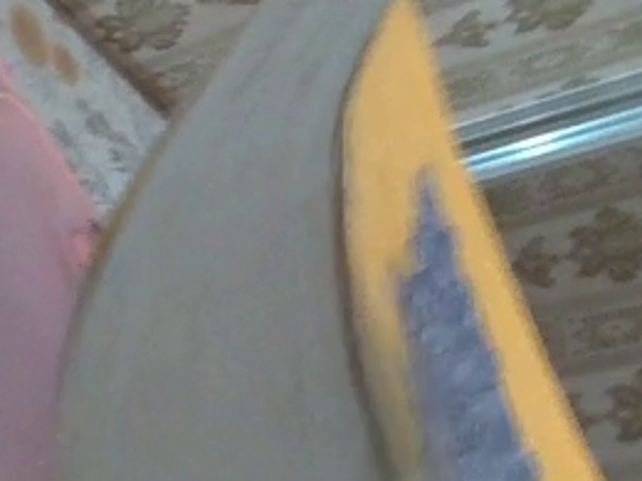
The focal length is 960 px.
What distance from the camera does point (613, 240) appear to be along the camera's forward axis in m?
0.85

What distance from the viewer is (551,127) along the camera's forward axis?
0.88 meters

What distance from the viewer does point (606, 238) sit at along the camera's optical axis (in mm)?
850

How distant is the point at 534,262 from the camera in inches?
33.91

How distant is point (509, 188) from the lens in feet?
2.94

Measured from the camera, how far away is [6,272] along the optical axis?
295mm

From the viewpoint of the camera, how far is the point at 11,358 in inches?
10.99

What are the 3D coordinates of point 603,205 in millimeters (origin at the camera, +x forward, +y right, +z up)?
(861, 235, 27)

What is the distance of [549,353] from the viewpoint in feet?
2.71

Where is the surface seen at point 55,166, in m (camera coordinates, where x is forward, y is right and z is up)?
(0.354, -0.099, 0.028)

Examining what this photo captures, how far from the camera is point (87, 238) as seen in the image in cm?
37.3

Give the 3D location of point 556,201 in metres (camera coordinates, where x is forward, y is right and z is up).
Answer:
(0.876, 0.200, 0.032)
